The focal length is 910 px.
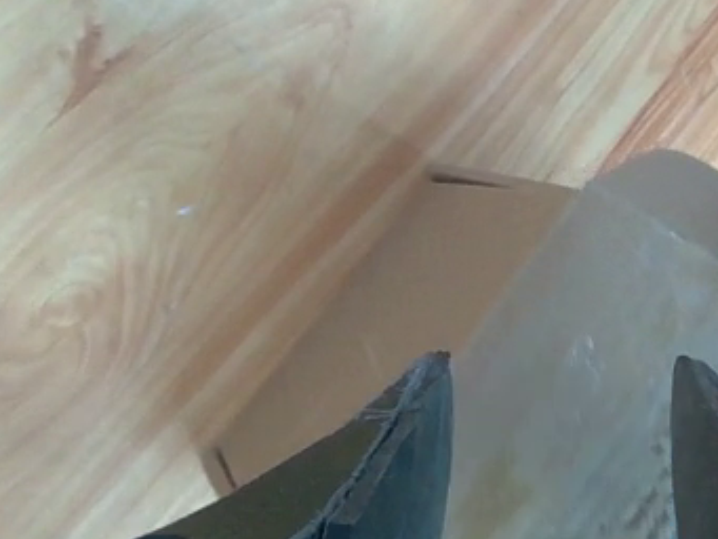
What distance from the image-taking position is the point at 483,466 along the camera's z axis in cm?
17.6

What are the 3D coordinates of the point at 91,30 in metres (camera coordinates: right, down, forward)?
(-0.066, -0.061, 0.253)

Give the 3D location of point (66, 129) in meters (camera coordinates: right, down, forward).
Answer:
(-0.073, -0.036, 0.256)

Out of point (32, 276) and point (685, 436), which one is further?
point (32, 276)

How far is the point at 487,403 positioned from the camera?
18.0 cm

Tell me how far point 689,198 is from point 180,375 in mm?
155

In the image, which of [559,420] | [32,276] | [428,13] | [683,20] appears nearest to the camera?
[559,420]

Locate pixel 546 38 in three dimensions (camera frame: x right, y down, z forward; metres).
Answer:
(0.061, -0.076, 0.294)

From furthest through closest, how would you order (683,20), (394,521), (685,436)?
(683,20) → (685,436) → (394,521)

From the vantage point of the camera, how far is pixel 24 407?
26.4 centimetres

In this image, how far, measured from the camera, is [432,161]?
28.8 centimetres

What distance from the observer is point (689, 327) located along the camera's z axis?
0.18m

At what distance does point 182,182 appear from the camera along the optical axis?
0.27 meters

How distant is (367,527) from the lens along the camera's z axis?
0.274 ft

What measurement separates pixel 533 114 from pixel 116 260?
5.26 inches

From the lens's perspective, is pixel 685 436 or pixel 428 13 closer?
pixel 685 436

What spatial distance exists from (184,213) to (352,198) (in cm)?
4.8

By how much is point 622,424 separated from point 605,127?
159mm

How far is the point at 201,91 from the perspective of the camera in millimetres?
264

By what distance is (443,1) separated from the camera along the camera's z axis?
0.28 meters

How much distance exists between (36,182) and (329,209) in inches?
3.01

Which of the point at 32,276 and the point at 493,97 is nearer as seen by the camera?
the point at 32,276

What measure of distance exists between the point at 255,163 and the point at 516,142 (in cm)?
8.4
